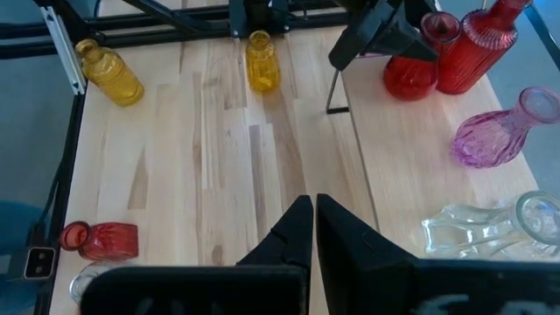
Let me know the depth of the point at (227, 178). [mm] Roughly is fine. Use a full sentence. -> Relative to the camera, the point at (227, 178) sits at a depth of 490 millimetres.
Tell me the distance between the camera and the point at (35, 116). [mm] Roughly is fine. Use a full sentence. -> Seen from the camera, the point at (35, 116) lies at a depth of 543 millimetres.
Assess if the point at (212, 23) is at a larger distance from the camera than the point at (349, 45). Answer yes or no. -> yes
Which is nearer in depth, the point at (121, 232) or the point at (30, 46)? Use a full sentence. -> Of the point at (30, 46) and the point at (121, 232), the one nearer the lens is the point at (121, 232).
I need to know if the point at (360, 17) is closer than 600 millimetres to the camera. Answer yes or no. -> yes
